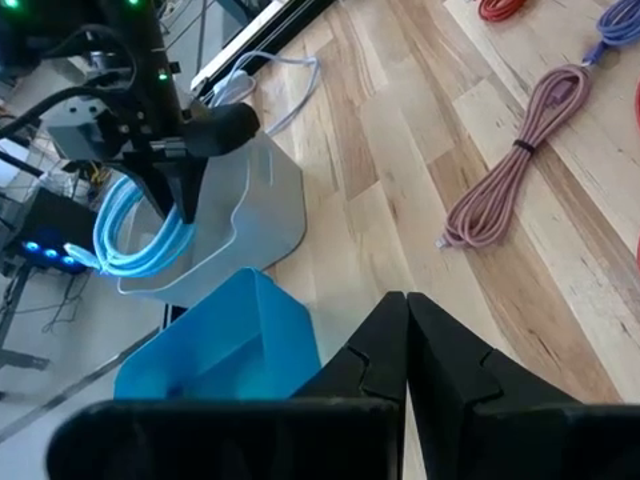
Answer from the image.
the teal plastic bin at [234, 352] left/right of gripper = left
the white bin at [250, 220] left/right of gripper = left
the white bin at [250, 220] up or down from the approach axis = down
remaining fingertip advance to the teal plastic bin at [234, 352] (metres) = 0.256
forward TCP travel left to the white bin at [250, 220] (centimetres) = 26.5
